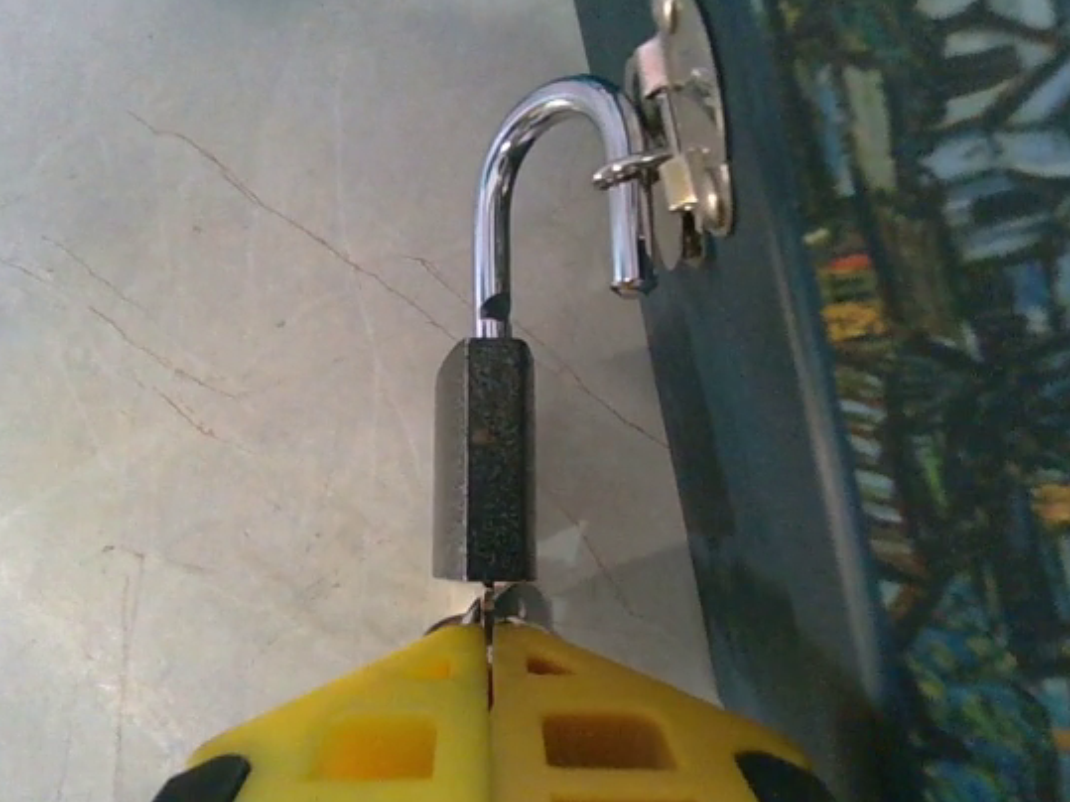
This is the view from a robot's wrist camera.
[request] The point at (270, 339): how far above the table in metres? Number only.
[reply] 0.000
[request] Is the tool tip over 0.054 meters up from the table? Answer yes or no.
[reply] No
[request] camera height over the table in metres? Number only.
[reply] 0.125
